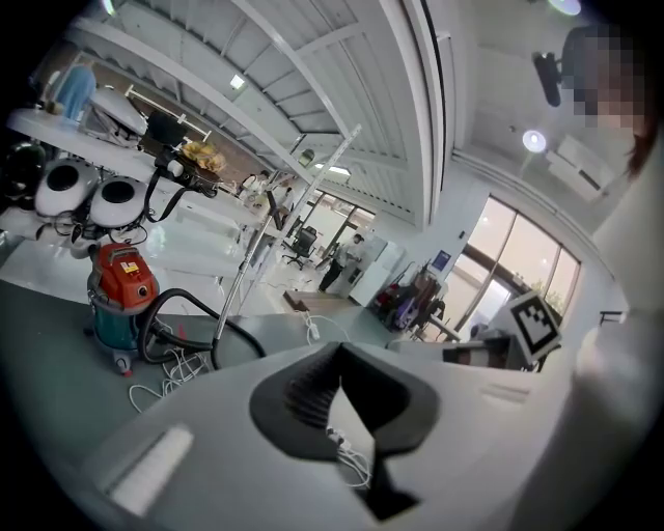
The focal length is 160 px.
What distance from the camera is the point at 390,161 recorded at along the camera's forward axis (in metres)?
2.298

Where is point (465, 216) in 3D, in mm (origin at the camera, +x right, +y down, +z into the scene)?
(3264, -1249, 3223)

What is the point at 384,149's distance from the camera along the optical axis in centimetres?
223.9

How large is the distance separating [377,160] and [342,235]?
2749mm

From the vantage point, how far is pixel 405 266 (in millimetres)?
3667

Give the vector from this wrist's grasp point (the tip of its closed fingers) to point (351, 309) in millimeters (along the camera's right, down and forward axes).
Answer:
(266, 808, 2832)

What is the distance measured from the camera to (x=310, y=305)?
2251mm

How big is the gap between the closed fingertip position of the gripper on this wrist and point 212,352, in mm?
904

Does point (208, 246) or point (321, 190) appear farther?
point (321, 190)

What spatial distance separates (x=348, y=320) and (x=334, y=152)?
7.106 feet

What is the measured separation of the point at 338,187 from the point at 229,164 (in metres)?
3.684

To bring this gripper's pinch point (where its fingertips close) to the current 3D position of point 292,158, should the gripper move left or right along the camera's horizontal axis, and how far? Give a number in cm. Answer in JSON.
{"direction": "left", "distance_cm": 26.9}

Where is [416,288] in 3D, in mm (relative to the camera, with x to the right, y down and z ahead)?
(1677, 502, 3071)

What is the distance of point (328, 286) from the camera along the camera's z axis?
3503 mm

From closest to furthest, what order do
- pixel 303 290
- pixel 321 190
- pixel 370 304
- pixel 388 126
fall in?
pixel 388 126 → pixel 303 290 → pixel 370 304 → pixel 321 190

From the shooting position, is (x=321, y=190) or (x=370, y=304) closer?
(x=370, y=304)

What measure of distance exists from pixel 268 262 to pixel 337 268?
8.035ft

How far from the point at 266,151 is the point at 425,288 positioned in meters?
3.559

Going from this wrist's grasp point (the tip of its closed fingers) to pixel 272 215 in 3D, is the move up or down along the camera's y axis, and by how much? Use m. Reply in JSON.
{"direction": "up", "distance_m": 0.368}

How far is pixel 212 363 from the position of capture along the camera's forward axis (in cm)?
58.6

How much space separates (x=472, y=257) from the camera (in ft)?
10.331

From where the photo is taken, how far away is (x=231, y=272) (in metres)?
0.911

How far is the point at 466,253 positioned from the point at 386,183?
8.653ft

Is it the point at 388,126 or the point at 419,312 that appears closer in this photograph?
the point at 388,126

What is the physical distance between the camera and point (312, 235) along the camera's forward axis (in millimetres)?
4417

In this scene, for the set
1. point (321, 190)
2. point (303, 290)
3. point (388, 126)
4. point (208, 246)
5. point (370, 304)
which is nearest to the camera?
point (208, 246)

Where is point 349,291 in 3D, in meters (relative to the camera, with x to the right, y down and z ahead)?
(0.298, 0.663, 3.798)
